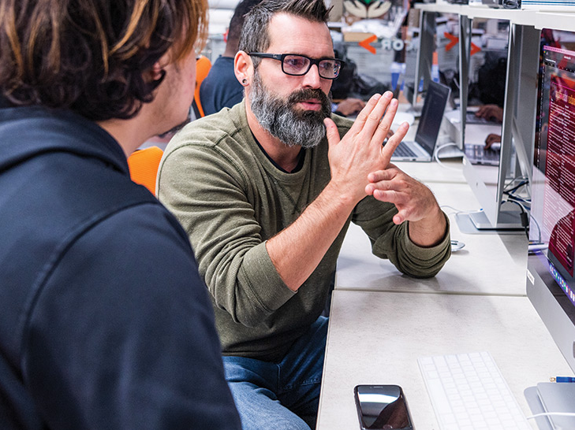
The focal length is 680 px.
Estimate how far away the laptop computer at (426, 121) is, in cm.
301.2
